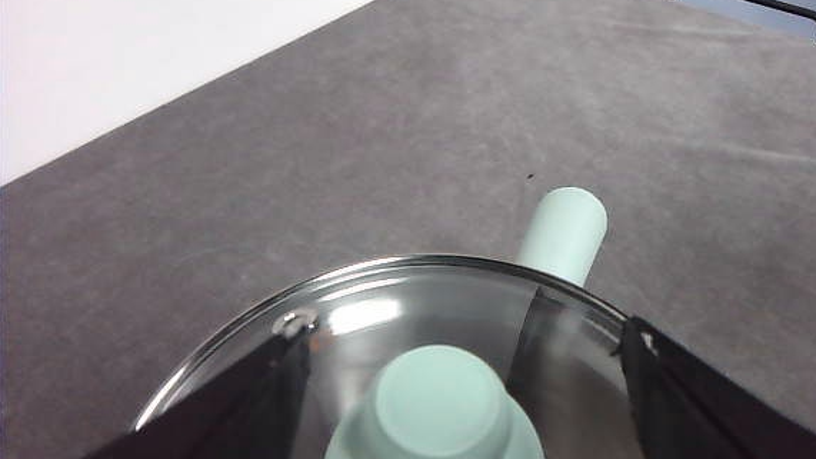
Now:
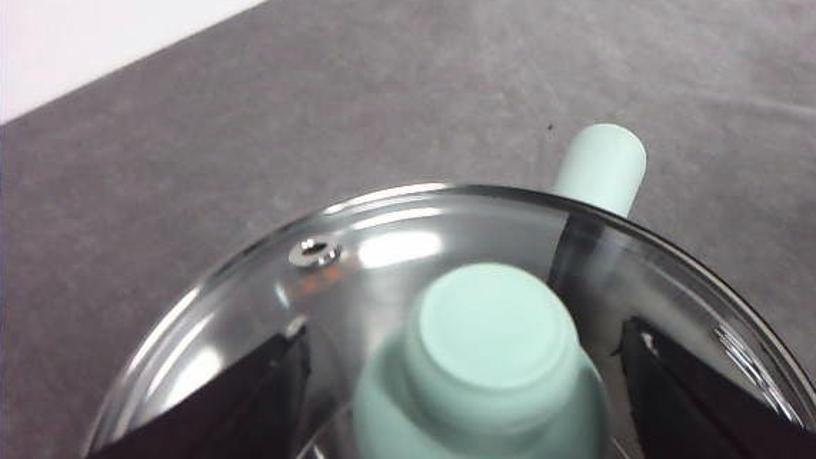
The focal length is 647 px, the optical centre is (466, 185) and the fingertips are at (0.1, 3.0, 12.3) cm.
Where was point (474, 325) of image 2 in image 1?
[422, 402]
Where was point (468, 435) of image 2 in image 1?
out of view
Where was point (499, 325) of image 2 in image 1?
[442, 402]
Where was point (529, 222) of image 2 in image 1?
[493, 289]
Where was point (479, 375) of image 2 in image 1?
[422, 446]
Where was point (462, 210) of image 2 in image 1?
[430, 279]
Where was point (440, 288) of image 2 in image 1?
[394, 369]
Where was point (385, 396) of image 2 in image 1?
out of view
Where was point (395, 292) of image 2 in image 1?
[370, 354]
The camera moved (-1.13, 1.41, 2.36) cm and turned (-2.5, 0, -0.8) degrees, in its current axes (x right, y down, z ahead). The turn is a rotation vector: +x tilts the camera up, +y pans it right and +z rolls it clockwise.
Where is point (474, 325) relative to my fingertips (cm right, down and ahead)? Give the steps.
In image 1: (422, 402)
Lens distortion: small
Without the rotation = (422, 402) rotated by (2.5, 0, 0.8) degrees = (420, 370)
Disparity in x = 420 - 474 = -54 px
Pixels from centre = 420 - 466 = -46 px
Depth = (focal length · move right - pixels from centre · move ahead) / disparity = (647 · (-1.13) - (-46) · 2.36) / (-54) = (-731.11 - (-108.56)) / (-54) = -622.55 / (-54) = 11.5 cm
Right of the camera = (x - centre x) · depth / focal length = (474 - 466) · 11.5 / 647 = 0.1 cm
Down from the camera = (y - centre y) · depth / focal length = (325 - 185) · 11.5 / 647 = 2.5 cm
Offset = (right, down, depth) - fingertips = (0.1, 2.5, 11.5) - (0.1, 3.0, 12.3) = (0.0, -0.5, -0.8) cm
Between the fingers? yes
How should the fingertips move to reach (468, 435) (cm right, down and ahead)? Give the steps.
In image 1: out of view, so can't triangulate
Depth ≈ 10.8 cm
Right of the camera = (x - centre x) · depth / focal length = (468 - 466) · 10.8 / 647 = 0.0 cm
Down from the camera = (y - centre y) · depth / focal length = (435 - 185) · 10.8 / 647 = 4.2 cm
Offset = (right, down, depth) - fingertips = (0.0, 4.2, 10.8) - (0.1, 3.0, 12.3) = (-0.1, 1.2, -1.5) cm
Between the fingers? yes
